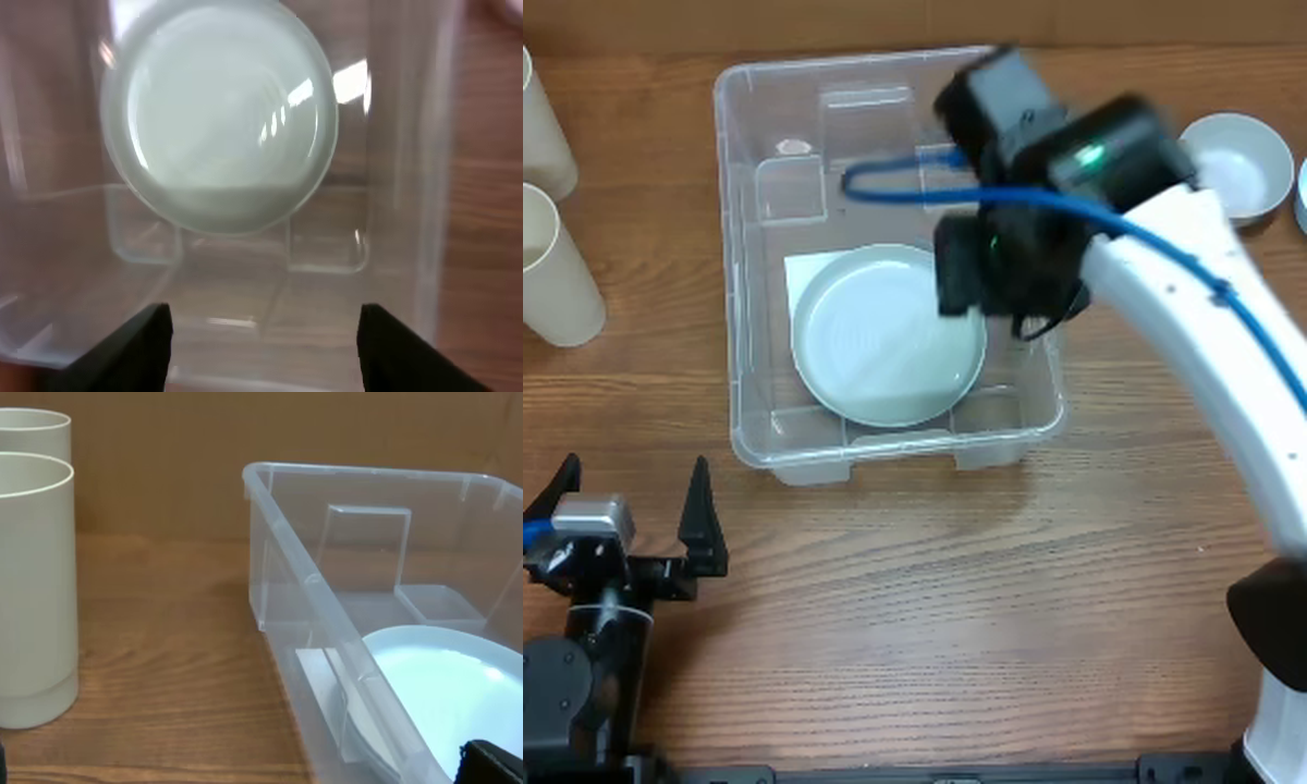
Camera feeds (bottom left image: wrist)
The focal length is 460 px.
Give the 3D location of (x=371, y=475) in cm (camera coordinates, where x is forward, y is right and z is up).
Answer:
(46.3, 10.8, 11.1)

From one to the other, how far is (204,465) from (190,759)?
37.7 cm

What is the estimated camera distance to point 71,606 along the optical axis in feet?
0.952

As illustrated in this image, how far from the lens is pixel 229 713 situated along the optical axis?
13.35 inches

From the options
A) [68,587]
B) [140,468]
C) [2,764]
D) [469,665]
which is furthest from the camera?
[140,468]

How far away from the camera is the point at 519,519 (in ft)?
1.530

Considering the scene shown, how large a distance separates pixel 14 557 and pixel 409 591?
418mm

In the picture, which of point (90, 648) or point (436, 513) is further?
point (436, 513)

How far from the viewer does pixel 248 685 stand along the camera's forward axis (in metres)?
0.369

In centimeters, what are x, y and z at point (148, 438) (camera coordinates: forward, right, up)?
(54.4, -13.5, 17.9)

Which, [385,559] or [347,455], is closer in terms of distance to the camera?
[385,559]

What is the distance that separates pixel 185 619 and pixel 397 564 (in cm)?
24.0

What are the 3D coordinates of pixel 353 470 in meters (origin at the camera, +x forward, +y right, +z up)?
(0.459, 0.089, 0.115)

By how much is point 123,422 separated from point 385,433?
315mm

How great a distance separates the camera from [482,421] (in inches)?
22.87

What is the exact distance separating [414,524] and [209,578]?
227 mm

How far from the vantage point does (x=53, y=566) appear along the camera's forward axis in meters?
0.257

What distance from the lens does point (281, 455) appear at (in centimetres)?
57.2

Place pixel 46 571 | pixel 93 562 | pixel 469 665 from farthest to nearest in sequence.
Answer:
1. pixel 93 562
2. pixel 469 665
3. pixel 46 571

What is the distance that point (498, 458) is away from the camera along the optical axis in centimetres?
60.7

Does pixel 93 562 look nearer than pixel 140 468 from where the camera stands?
Yes

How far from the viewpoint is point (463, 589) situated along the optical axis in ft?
1.733

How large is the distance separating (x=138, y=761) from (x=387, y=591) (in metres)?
0.340
